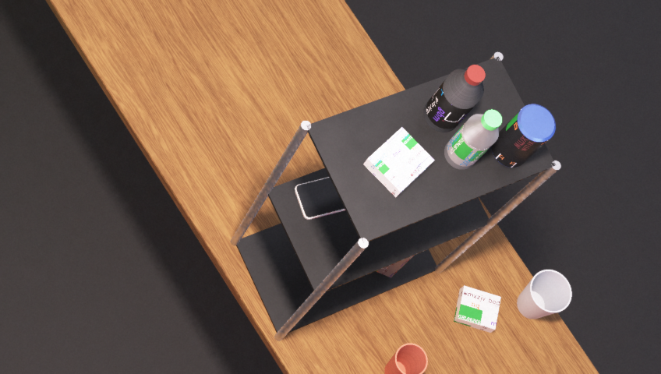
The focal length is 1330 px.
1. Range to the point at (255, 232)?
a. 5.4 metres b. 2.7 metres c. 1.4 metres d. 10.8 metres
b
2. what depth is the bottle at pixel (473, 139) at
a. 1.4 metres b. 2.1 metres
b
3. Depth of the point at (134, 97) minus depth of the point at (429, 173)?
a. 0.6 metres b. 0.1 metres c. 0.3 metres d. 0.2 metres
a
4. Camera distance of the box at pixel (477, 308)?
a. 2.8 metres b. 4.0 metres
a
